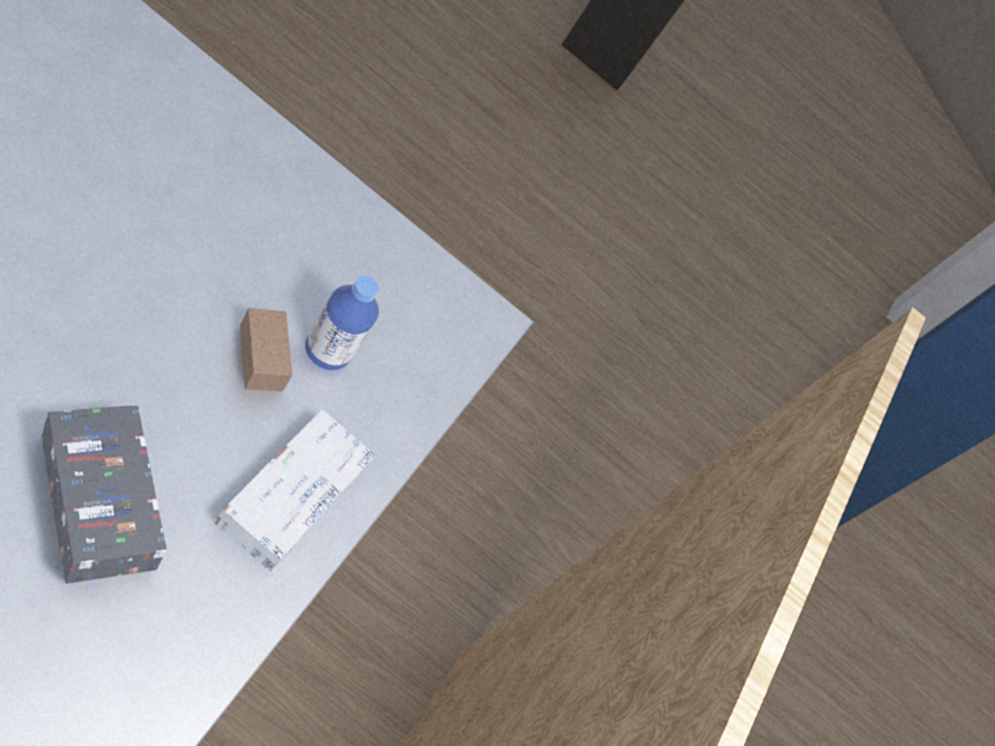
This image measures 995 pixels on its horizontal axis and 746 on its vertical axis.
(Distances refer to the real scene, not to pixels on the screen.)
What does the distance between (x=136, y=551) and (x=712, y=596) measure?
61.6cm

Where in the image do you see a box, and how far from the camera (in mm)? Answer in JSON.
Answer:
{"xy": [102, 492], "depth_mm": 1245}

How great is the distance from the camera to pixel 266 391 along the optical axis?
146.0cm

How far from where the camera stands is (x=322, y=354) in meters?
1.49

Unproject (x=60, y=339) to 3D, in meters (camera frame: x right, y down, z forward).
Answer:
(-0.514, -0.039, 1.378)

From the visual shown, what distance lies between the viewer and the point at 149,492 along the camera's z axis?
126.7cm

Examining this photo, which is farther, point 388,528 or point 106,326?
point 388,528

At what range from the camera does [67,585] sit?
124.3 cm

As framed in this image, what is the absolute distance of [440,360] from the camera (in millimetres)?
1599

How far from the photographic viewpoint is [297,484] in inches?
53.87

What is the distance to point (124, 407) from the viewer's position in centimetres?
130.4

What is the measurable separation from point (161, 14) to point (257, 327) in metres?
1.80

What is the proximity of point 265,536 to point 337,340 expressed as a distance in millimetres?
271

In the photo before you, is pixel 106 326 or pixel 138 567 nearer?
pixel 138 567

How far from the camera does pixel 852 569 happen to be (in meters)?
3.01

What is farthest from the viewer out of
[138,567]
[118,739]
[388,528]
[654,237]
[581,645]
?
[654,237]

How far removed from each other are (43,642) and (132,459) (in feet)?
0.68

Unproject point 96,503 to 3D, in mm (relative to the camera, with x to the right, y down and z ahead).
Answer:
(-423, 138, 1237)
